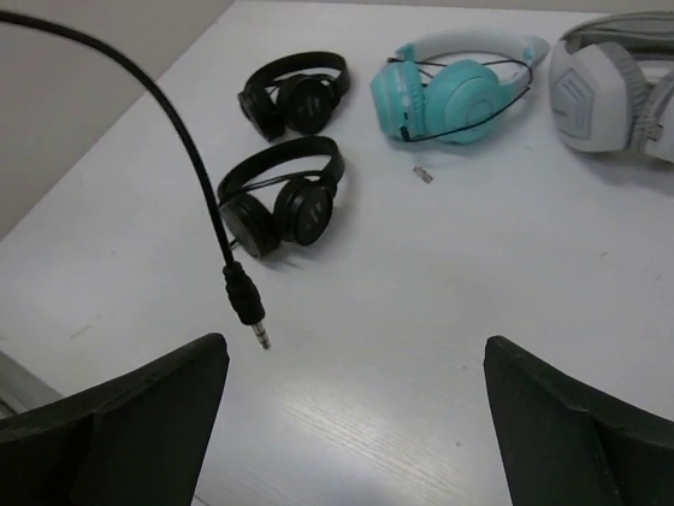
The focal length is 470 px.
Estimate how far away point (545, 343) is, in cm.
38.6
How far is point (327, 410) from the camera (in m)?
0.405
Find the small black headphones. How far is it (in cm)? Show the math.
Location: (308, 96)
Opposite edges: (240, 103), (350, 87)
Size in pixels = sqrt((350 - 240)**2 + (103 - 87)**2) = 111 px
Real size ~ 14.2 cm
Distance from the camera = focal length * real size / size in pixels = 470 * 14.2 / 111 = 60.1 cm
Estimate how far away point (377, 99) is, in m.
0.511
